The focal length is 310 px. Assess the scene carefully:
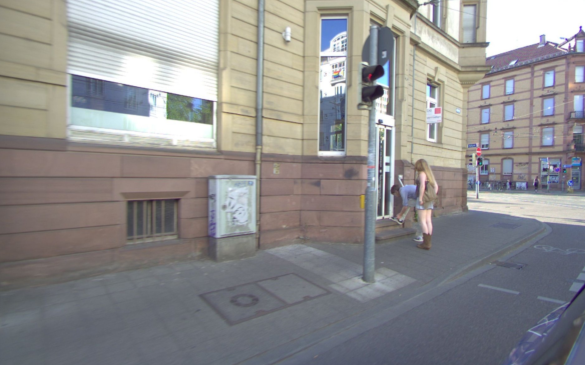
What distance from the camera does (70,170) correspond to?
3956mm

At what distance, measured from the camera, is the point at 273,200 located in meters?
6.00

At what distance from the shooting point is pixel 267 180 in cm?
590

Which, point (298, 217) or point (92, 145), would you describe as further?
point (298, 217)

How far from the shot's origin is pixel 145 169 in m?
4.53

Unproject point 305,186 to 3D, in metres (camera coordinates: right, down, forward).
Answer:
(0.27, 0.09, 6.45)

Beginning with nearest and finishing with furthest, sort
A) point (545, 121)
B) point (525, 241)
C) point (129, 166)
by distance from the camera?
point (129, 166) < point (525, 241) < point (545, 121)

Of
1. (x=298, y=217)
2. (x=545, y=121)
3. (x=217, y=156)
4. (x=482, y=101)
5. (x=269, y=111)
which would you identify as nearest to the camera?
(x=217, y=156)

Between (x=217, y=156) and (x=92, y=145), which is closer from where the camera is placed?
(x=92, y=145)

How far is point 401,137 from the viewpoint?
7511 millimetres

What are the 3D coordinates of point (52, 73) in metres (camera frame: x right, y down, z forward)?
(-3.02, -1.33, 3.85)

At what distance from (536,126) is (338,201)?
47.9 meters

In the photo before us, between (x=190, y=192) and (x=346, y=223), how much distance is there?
319 cm

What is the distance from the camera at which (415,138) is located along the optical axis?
9.88m

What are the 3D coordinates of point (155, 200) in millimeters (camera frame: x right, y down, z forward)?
(-2183, 271, 4916)

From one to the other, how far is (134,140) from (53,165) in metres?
1.13

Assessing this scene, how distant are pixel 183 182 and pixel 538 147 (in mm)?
50321

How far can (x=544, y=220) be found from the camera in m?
10.8

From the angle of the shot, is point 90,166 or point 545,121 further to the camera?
point 545,121

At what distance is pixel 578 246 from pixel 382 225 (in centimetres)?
429

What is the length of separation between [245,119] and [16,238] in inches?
144

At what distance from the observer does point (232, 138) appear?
557 cm

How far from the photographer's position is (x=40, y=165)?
3.75m
